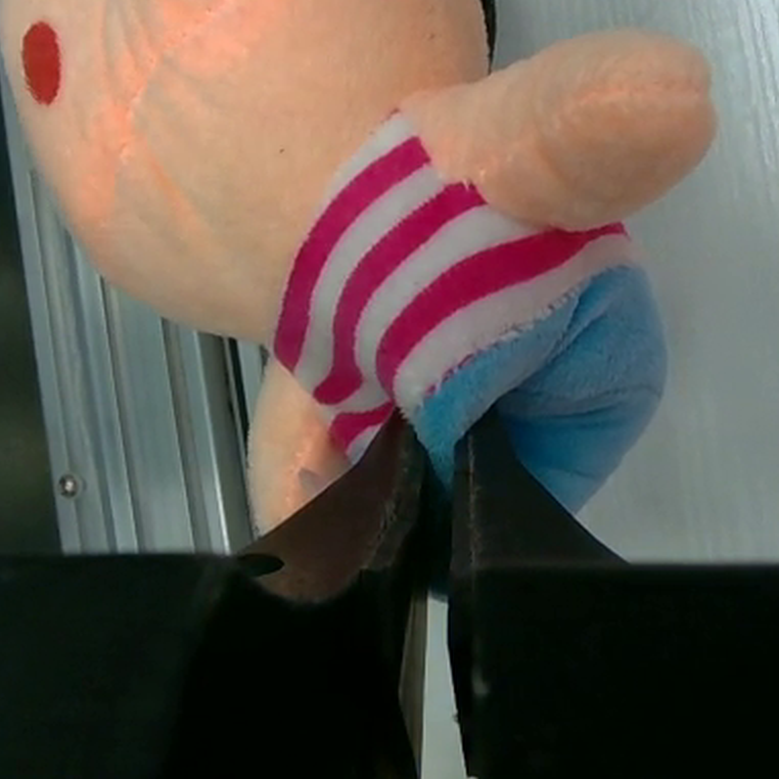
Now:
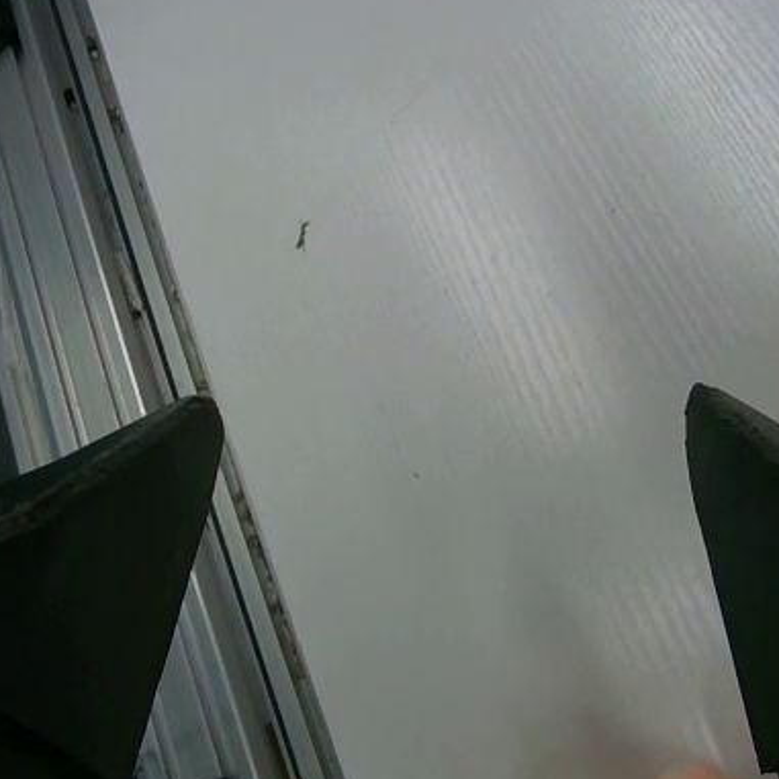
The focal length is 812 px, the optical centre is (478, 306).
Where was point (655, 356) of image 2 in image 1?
out of view
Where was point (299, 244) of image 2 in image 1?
hidden
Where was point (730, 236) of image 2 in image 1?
out of view
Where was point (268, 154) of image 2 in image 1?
hidden
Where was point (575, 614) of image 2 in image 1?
hidden
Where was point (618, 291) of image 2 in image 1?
[772, 360]
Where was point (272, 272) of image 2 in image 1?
hidden
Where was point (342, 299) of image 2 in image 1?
hidden
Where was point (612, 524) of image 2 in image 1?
hidden
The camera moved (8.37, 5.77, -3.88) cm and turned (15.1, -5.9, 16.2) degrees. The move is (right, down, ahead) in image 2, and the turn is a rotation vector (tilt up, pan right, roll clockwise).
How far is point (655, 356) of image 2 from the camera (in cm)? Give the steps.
Match in image 1: out of view, so can't triangulate
Estimated depth ≈ 27.2 cm
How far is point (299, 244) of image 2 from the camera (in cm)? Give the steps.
Match in image 1: hidden, so can't triangulate
Estimated depth ≈ 34.7 cm
